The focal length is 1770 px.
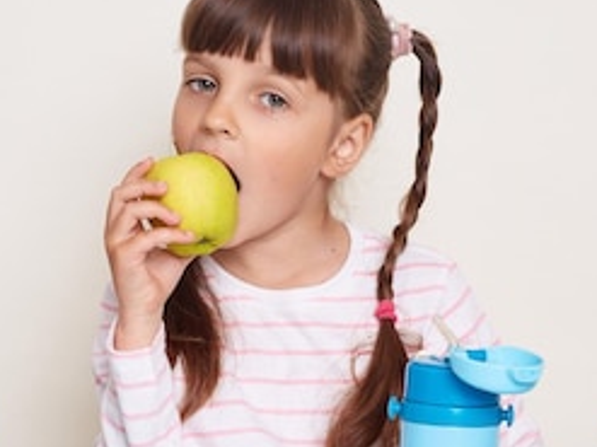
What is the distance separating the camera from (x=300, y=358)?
1930 millimetres

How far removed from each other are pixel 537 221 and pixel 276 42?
0.95 meters

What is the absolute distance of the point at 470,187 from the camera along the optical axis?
2.70 m

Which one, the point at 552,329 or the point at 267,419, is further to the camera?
the point at 552,329

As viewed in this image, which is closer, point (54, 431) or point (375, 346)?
point (375, 346)

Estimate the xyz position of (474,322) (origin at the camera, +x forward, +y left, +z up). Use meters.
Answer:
(1.93, -0.19, -0.11)

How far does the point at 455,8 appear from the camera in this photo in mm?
2687

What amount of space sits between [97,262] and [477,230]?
576 millimetres

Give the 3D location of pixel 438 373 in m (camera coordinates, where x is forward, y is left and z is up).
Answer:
(1.46, -0.12, -0.12)

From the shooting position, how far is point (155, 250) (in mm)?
1776

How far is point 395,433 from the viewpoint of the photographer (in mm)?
1851

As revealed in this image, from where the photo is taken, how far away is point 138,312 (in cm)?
175

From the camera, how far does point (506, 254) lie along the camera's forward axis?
2.71 metres

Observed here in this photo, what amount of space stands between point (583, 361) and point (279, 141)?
102 cm

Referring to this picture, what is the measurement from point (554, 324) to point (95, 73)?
794 millimetres

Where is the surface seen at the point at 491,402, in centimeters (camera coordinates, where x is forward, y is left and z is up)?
(147, -16, -15)

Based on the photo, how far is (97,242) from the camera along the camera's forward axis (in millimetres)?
2647

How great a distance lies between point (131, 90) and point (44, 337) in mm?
394

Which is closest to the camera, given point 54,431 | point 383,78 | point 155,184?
point 155,184

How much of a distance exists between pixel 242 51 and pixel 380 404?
0.40 metres

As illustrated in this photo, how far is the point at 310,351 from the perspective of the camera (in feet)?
6.35

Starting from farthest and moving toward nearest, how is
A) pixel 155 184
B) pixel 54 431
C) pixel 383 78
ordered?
pixel 54 431 > pixel 383 78 > pixel 155 184

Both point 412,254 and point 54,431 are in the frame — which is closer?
point 412,254
